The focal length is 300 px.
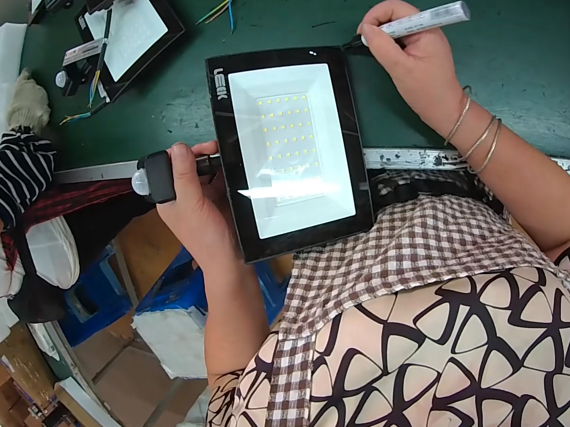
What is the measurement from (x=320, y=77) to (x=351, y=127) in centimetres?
5.6

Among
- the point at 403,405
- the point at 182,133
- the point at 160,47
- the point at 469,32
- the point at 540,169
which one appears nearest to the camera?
the point at 403,405

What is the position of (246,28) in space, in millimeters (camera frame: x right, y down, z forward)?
(-47, -207, 285)

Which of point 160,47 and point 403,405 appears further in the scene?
point 160,47

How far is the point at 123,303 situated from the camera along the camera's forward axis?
1.461 metres

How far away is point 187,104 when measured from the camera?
33.2 cm

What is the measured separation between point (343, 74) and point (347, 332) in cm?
22.6

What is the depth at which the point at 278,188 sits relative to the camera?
0.268m

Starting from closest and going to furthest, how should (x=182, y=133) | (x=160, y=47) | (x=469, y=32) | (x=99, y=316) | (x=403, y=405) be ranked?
(x=403, y=405) → (x=469, y=32) → (x=160, y=47) → (x=182, y=133) → (x=99, y=316)

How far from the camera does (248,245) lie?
25.8 cm

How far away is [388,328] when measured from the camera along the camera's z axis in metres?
0.151

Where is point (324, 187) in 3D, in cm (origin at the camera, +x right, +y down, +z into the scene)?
(3.7, -2.4, 27.7)

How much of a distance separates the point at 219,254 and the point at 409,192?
0.202m

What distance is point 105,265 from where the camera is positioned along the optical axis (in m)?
1.478

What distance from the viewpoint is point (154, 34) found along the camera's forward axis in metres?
0.287

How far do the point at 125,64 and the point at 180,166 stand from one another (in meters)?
0.201

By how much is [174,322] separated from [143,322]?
0.413 ft

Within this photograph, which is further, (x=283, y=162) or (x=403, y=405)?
(x=283, y=162)

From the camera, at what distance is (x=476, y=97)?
0.816ft

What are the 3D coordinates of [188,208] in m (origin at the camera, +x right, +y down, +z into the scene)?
(-0.079, -0.004, 0.237)

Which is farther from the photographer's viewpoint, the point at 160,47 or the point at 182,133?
the point at 182,133

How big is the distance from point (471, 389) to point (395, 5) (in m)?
0.275

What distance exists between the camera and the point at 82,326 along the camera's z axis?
4.115ft
